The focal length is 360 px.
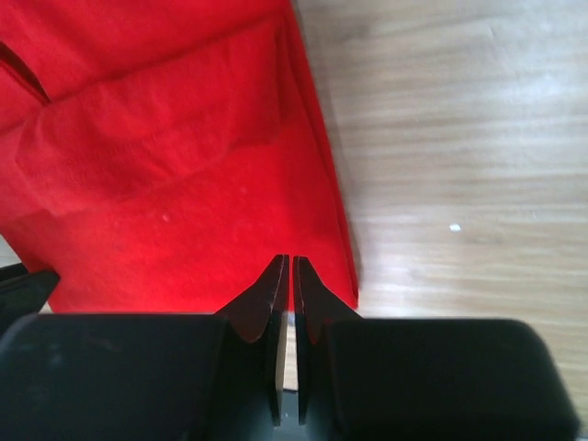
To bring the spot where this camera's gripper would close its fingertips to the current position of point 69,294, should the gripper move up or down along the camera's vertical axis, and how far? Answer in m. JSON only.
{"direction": "down", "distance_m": 0.034}

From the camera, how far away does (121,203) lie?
0.620ft

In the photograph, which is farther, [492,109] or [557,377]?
[492,109]

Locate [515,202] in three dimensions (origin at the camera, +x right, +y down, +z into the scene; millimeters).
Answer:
(89, -7, 145)

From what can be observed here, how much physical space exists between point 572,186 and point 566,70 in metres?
0.04

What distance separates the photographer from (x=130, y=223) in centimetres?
19.6

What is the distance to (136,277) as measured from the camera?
0.22m

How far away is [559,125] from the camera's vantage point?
124 millimetres

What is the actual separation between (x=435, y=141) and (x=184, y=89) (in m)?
0.10

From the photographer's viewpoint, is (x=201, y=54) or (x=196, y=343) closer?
(x=196, y=343)

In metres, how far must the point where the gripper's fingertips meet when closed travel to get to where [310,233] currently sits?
0.03

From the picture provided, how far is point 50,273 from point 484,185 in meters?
0.26

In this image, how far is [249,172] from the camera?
0.16 meters

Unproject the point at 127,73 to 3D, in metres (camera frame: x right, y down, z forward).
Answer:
(-0.070, -0.061, 0.149)

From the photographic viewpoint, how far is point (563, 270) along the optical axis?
15.7 cm

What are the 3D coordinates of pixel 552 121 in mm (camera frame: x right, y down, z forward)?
(90, -34, 124)

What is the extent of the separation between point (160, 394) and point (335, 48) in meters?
0.13

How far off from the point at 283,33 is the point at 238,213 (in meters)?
0.08

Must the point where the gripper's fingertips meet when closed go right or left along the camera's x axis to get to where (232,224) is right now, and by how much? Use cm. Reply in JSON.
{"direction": "left", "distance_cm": 2.8}

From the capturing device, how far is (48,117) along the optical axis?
0.16 metres

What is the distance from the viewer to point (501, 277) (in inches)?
6.59

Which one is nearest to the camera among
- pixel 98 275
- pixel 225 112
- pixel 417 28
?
pixel 417 28

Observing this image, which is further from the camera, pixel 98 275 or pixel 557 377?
pixel 98 275

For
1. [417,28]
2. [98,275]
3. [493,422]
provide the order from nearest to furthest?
[493,422] < [417,28] < [98,275]

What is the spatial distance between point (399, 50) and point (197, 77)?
0.07 m

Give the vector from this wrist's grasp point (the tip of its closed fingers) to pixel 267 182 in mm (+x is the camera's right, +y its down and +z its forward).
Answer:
(-10, -35, 12)

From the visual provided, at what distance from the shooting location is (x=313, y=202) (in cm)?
16.2
